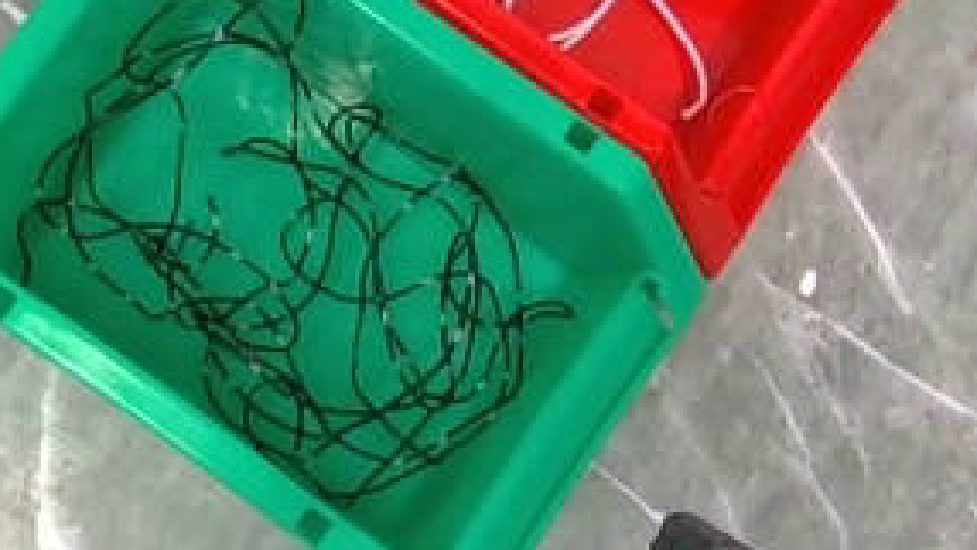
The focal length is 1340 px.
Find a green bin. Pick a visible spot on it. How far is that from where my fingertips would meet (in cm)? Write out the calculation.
Where the fingertips would meet: pixel (259, 537), depth ≈ 14.9 cm
Green bin: pixel (585, 360), depth ≈ 34.9 cm
Forward = object depth − fingertip depth = 34.9 − 14.9 = 20.0 cm
Right of the fingertips ≈ 7.7 cm
Down from the fingertips ≈ -2.2 cm
Straight-line distance = √(forward² + right² + down²) = √(20.0² + 7.7² + (-2.2)²) = 21.5 cm
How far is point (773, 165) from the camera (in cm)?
36.8
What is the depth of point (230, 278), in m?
0.39
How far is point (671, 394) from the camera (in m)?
0.40
